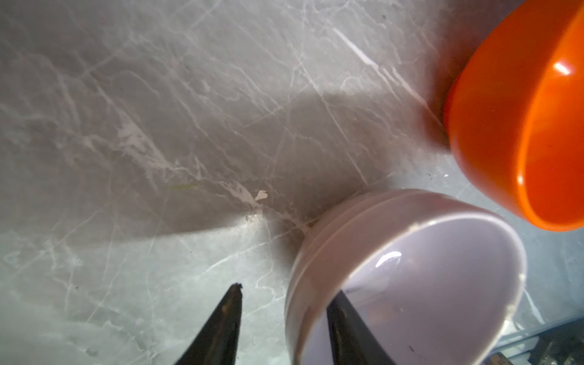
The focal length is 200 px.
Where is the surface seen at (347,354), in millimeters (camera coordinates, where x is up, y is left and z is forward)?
(-55, -21, 68)

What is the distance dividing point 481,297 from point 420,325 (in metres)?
0.040

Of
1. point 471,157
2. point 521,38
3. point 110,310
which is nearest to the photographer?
point 521,38

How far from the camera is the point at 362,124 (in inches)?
4.82

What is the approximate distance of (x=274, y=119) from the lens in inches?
4.33

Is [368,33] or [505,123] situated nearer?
[505,123]

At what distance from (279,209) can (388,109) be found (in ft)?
0.285

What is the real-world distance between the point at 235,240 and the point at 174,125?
0.070 m

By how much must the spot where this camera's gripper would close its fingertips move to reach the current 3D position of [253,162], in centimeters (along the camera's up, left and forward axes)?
(5.9, 1.8, 1.9)

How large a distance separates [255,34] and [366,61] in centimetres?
6.0

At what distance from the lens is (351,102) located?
0.117 meters

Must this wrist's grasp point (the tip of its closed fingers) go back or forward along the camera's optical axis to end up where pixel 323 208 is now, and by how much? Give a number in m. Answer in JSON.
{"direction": "forward", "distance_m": 0.039}

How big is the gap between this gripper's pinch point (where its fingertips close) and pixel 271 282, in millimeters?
51

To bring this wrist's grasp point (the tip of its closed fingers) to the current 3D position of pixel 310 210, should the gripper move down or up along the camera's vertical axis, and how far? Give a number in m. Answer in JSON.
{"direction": "up", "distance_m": 0.031}

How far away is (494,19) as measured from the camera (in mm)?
120

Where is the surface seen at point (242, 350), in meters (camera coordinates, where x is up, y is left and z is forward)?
(-0.122, 0.033, 0.156)

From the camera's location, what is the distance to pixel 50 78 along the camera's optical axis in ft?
0.278

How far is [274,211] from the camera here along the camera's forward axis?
0.127m

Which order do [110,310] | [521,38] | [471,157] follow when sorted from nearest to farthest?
[521,38] < [471,157] < [110,310]

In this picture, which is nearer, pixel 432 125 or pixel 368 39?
pixel 368 39

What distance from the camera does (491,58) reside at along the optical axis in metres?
0.087

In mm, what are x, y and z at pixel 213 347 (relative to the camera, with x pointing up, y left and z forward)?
(-48, 22, 62)

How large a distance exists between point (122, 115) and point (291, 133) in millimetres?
81

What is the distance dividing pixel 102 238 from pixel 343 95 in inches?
5.87

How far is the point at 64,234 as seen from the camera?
4.10 inches

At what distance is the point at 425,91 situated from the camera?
12.5 cm
